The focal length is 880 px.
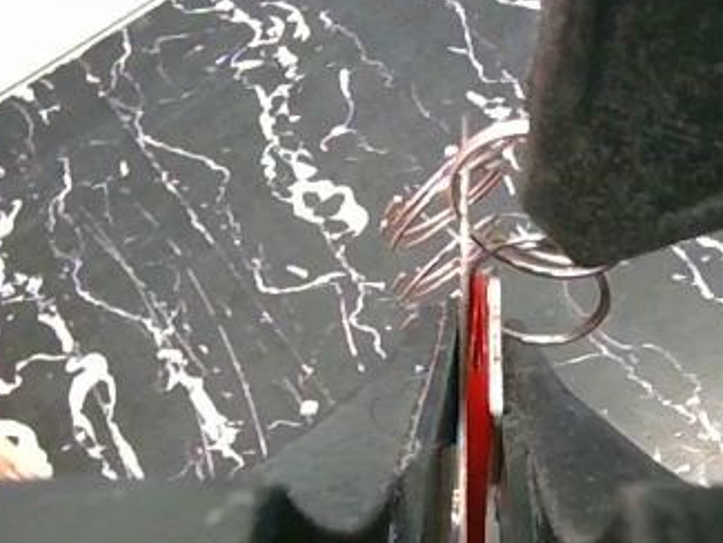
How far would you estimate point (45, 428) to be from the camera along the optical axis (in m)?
0.39

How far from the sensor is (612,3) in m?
0.07

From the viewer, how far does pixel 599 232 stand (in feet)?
0.28

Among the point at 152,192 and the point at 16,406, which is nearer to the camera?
the point at 16,406

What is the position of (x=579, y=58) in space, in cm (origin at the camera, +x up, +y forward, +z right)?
(1.7, 6.9, 1.8)

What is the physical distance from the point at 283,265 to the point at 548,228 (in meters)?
0.32

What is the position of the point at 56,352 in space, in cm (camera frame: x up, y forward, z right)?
(-3.5, 40.8, -13.3)

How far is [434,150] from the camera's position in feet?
1.36

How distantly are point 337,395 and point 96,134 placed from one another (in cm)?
20.0

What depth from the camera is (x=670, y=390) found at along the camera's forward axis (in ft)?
1.10

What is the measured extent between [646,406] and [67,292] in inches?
10.39

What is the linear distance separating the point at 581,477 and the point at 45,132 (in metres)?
0.45

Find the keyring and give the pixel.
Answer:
(477, 448)

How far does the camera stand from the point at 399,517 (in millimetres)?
85

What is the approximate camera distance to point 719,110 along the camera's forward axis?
6.9cm

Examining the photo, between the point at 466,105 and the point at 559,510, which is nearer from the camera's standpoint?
the point at 559,510

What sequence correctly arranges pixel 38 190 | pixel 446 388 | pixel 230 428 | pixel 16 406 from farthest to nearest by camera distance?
pixel 38 190, pixel 16 406, pixel 230 428, pixel 446 388

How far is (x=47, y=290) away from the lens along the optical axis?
0.43 metres
